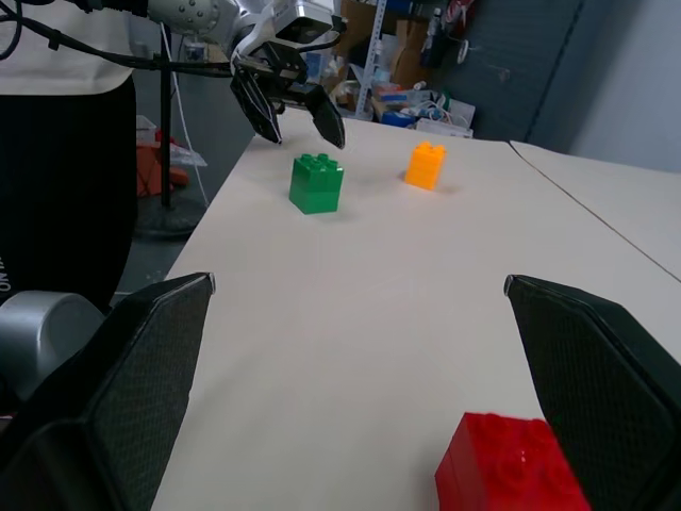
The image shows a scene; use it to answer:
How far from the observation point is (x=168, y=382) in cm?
7.5

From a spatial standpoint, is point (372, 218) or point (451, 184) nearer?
point (372, 218)

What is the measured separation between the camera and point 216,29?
417 mm

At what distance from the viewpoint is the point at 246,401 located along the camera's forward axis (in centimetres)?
17.8

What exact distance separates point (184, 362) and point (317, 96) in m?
0.385

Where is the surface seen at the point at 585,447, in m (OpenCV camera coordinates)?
(0.043, 0.033, 0.071)

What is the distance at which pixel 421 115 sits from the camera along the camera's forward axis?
151.5 cm

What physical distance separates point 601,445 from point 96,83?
0.733m

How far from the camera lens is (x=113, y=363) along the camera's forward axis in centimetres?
5.9

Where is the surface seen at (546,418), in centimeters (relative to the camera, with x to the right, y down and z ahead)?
(4.3, 3.3, 8.4)

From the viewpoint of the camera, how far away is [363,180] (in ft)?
1.425

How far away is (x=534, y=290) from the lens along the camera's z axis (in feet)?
0.290

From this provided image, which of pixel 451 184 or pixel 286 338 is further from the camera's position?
pixel 451 184

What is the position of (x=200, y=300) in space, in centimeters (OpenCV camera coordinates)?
(-3.0, 1.0, 9.3)

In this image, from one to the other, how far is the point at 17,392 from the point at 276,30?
0.340 m

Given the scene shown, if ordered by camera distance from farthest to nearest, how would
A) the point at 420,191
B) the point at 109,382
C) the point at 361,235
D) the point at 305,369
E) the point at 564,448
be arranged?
the point at 420,191, the point at 361,235, the point at 305,369, the point at 564,448, the point at 109,382

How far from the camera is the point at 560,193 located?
516 millimetres

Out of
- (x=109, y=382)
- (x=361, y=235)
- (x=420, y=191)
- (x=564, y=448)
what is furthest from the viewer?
(x=420, y=191)

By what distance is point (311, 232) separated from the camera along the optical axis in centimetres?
32.5

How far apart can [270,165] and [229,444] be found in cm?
30.9

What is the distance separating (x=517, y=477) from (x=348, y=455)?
0.065 metres

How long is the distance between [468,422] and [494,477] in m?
0.019

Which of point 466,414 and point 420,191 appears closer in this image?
point 466,414
